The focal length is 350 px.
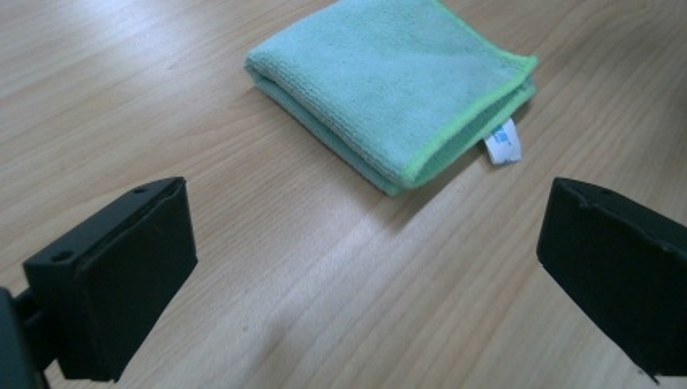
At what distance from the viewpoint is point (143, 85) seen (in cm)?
21.5

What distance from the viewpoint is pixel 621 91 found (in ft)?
0.715

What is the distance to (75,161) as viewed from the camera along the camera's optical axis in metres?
0.187

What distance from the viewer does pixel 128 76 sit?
219 mm

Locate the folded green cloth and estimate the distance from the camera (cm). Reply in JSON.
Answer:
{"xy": [397, 76], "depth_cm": 18.7}

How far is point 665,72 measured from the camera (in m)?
0.228

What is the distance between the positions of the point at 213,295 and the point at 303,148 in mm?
87

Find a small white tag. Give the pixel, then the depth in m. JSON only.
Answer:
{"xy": [504, 143], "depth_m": 0.186}

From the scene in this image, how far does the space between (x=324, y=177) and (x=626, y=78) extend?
0.677 ft

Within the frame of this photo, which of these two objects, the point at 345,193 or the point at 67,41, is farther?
the point at 67,41

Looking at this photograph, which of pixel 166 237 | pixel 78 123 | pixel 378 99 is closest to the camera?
pixel 166 237

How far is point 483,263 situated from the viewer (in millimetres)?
162

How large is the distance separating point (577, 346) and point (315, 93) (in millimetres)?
163

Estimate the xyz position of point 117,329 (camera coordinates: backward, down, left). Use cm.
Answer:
(-6.1, 2.4, 4.0)

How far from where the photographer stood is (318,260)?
0.162 meters

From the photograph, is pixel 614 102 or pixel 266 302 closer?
pixel 266 302

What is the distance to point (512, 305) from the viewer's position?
15.2 cm

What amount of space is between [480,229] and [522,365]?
6.0 cm

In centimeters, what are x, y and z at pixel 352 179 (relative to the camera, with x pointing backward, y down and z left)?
(-18.3, -0.8, -0.4)
